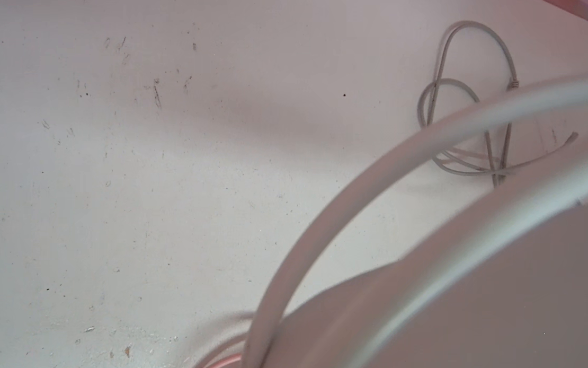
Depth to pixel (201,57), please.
The depth is 30.9 cm.
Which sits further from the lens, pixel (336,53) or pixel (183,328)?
Pixel (336,53), I'd say.
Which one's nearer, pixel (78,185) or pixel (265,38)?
Pixel (78,185) sits closer.
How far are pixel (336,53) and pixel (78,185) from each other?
My estimate is 26.5 cm.
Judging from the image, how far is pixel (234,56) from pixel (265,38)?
Roughly 3.5 cm.
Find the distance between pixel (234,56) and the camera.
The camera is 32.2 cm from pixel (234,56).
